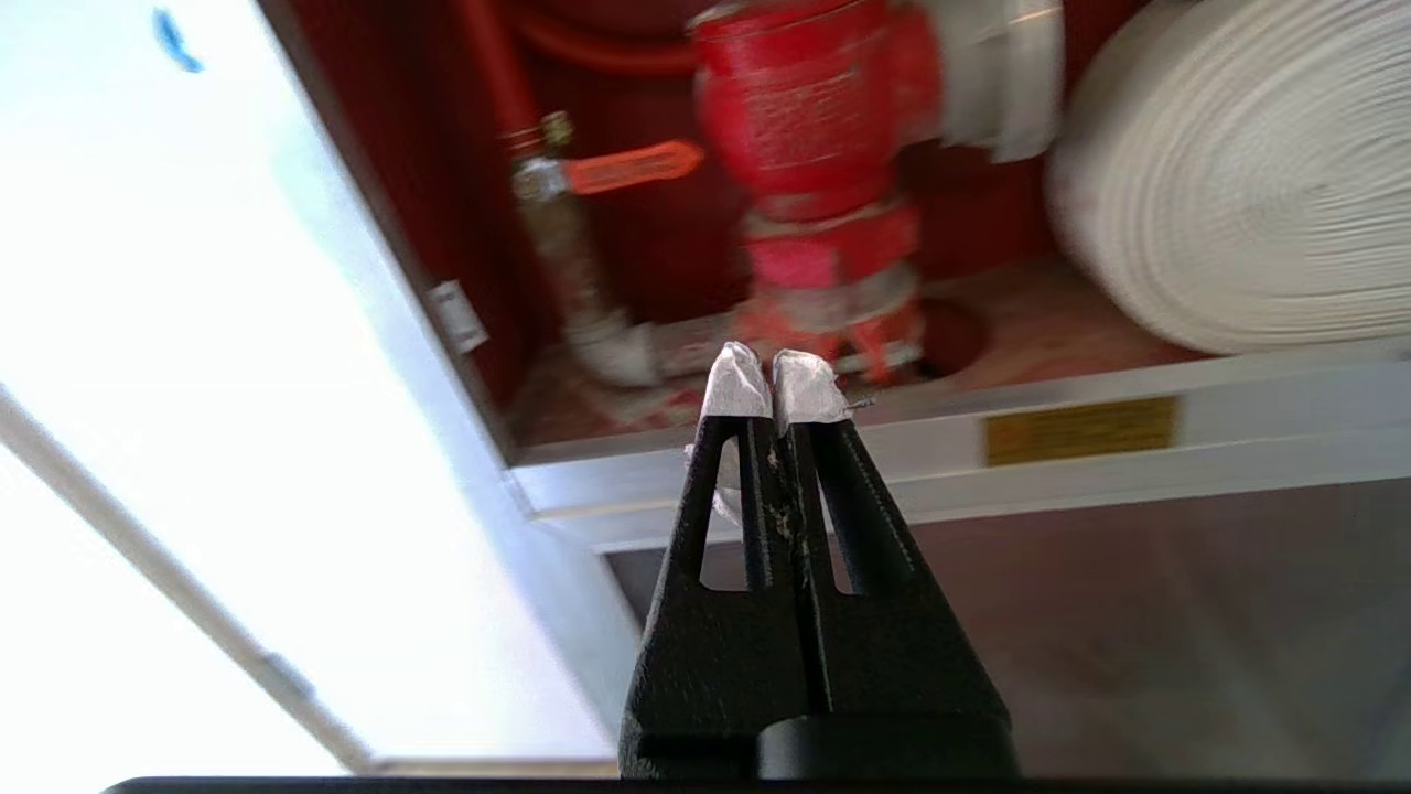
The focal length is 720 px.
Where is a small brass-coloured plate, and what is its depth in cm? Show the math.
Position in the image: (1109, 428)
Edge pixels: (985, 441), (1175, 421)
Size in the image = √((1175 - 985)² + (441 - 421)²) = 191 px
Real size ≈ 9.1 cm
Depth = focal length · real size / size in the image = 720 · 9.1 / 191 = 34.3 cm
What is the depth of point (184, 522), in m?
0.859
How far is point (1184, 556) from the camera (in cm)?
40.4
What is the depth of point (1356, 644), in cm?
43.4
